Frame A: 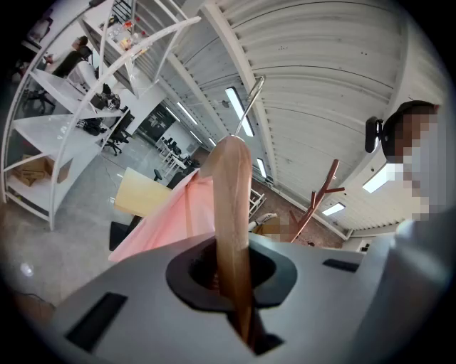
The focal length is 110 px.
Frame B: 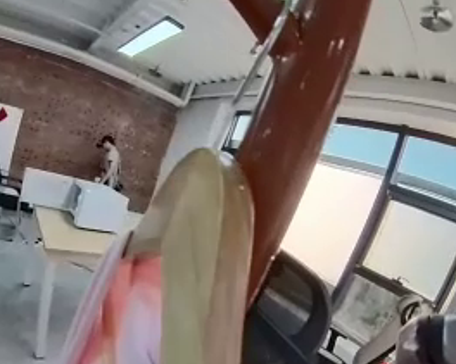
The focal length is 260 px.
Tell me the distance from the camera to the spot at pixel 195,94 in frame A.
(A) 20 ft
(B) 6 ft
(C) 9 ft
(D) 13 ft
C
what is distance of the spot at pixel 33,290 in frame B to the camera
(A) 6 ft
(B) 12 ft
A
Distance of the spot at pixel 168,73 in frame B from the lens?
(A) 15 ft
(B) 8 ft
A
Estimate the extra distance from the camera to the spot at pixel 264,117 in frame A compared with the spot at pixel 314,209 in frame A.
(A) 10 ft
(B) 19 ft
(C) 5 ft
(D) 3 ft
C
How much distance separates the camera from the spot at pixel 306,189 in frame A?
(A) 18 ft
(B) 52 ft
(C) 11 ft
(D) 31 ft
C
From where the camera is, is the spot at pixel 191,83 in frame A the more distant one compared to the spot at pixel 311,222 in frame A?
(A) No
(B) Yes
A
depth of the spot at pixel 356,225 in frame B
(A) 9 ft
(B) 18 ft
A
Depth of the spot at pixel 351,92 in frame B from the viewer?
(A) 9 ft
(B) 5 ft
A
